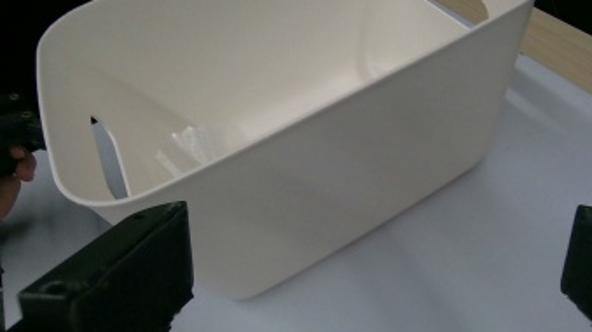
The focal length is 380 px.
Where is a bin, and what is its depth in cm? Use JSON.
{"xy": [301, 140], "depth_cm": 16.7}
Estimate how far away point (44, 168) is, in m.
0.385
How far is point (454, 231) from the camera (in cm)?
27.3
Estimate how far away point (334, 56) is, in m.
0.368
